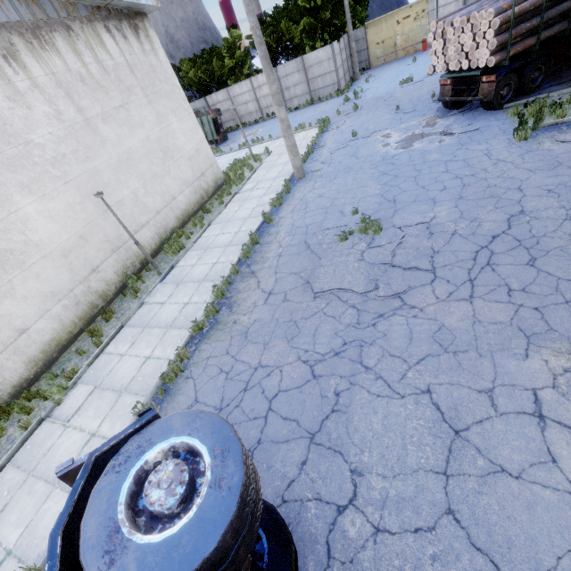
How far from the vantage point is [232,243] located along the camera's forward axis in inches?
436

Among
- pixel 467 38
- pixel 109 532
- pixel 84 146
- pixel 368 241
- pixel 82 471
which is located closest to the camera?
pixel 109 532

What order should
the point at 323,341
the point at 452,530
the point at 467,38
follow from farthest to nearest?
the point at 467,38, the point at 323,341, the point at 452,530

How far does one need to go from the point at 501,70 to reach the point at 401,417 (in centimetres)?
1409

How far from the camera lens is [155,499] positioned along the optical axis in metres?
2.16

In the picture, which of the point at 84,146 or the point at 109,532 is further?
the point at 84,146

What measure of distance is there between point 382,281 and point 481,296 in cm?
197

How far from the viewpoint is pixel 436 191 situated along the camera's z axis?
901 cm

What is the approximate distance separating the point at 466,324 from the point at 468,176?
6087 mm

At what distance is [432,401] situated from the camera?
4551 millimetres

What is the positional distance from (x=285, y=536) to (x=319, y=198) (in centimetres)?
1040

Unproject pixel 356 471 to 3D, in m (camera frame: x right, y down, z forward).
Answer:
(1.04, 2.74, 4.20)

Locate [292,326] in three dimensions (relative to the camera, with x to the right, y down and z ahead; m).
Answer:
(0.16, 0.98, 6.76)

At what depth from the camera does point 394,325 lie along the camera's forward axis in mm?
5852

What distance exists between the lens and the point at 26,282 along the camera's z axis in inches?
332

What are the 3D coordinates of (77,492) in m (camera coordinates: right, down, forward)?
(-1.65, 1.64, 2.26)

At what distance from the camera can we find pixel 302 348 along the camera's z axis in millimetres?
6191

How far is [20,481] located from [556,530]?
9.21 metres

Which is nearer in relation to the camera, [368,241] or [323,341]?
[323,341]

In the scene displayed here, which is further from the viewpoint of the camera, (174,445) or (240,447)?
(174,445)

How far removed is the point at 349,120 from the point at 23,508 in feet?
71.9

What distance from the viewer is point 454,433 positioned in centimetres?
414

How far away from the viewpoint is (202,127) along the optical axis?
27.6 meters
